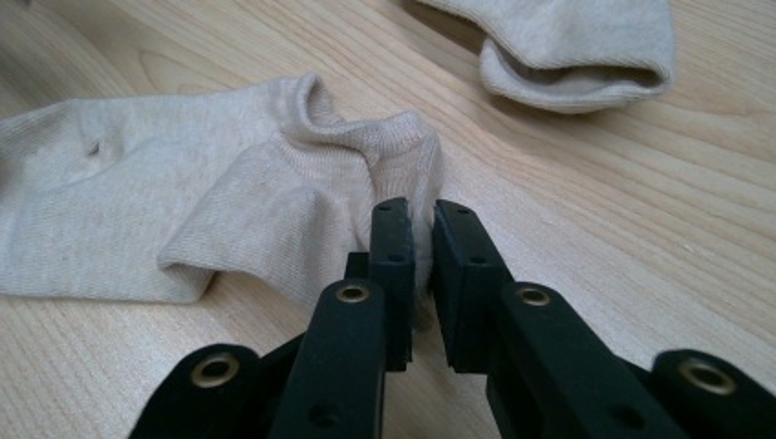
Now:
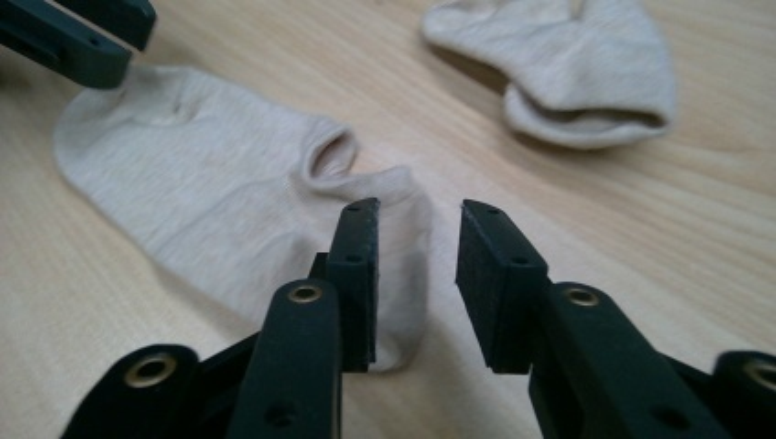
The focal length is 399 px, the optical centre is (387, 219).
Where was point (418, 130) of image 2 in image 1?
[383, 96]
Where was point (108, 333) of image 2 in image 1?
[23, 333]
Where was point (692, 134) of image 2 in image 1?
[693, 95]
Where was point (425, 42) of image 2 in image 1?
out of view
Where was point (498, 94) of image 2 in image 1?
[474, 52]
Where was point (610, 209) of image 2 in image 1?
[597, 182]
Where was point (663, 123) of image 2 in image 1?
[659, 81]
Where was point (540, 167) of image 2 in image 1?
[520, 135]
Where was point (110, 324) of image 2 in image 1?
[26, 323]
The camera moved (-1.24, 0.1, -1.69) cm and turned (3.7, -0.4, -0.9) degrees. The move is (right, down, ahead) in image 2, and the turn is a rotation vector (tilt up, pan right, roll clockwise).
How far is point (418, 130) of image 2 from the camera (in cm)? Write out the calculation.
In image 1: (383, 96)
Lens distortion: small
Without the rotation = (383, 96) rotated by (-3.7, 0.4, 0.9) degrees = (388, 124)
Disparity in x = 388 - 418 = -30 px
Pixels from centre = 388 - 387 = 1 px
Depth = (focal length · move right - pixels from centre · move ahead) / disparity = (399 · (-1.24) - 1 · (-1.69)) / (-30) = (-494.76 - (-1.69)) / (-30) = -493.07 / (-30) = 16.4 cm
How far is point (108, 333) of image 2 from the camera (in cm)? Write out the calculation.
In image 1: (23, 333)
Lens distortion: small
Without the rotation = (23, 333) rotated by (-3.7, 0.4, 0.9) degrees = (19, 355)
Disparity in x = 19 - 108 = -89 px
Pixels from centre = 19 - 387 = -368 px
Depth = (focal length · move right - pixels from centre · move ahead) / disparity = (399 · (-1.24) - (-368) · (-1.69)) / (-89) = (-494.76 - 621.92) / (-89) = -1116.68 / (-89) = 12.5 cm
